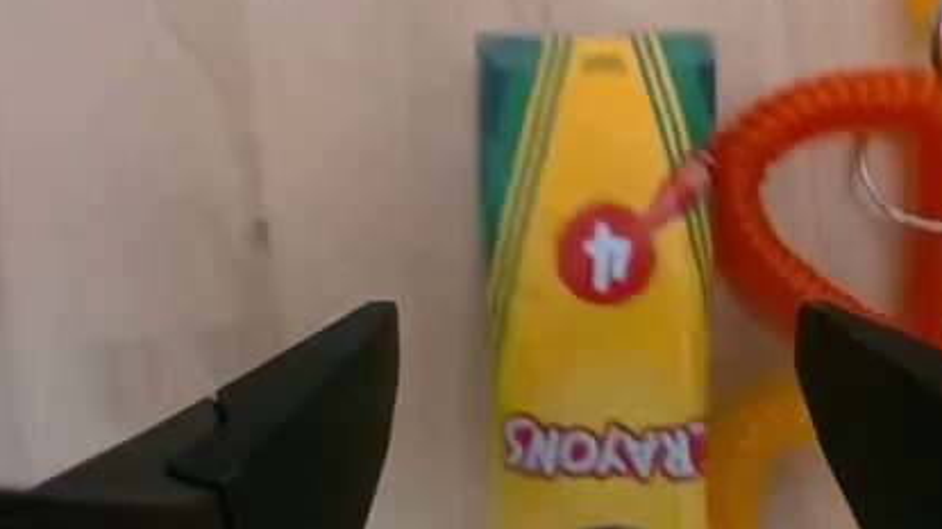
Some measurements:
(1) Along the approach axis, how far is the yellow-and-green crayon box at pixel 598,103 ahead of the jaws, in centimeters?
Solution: 0.9 cm.
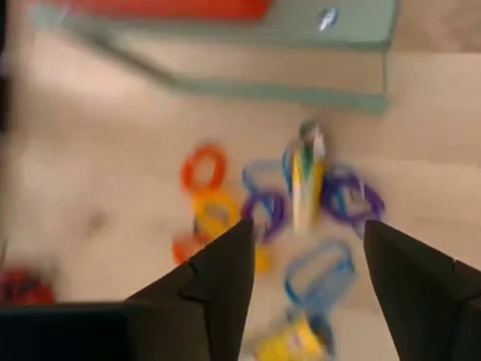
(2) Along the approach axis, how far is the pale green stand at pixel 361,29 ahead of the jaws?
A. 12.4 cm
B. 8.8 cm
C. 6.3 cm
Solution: C
